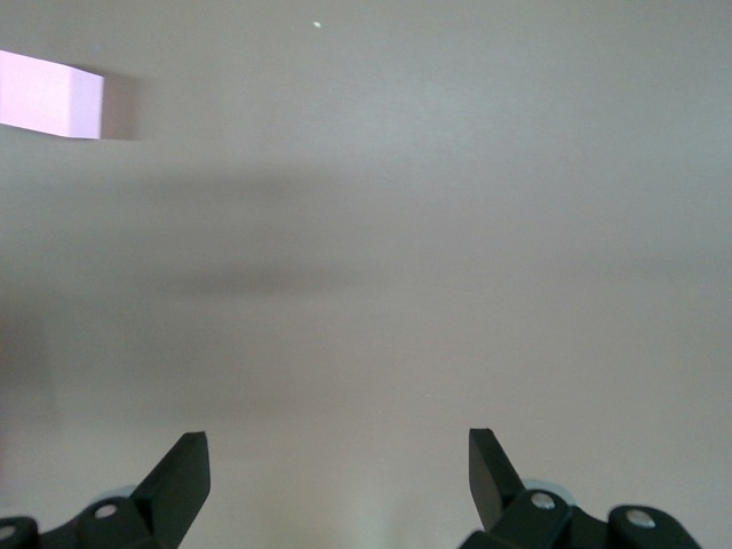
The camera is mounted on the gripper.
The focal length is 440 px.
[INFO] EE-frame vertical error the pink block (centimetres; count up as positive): +19.2
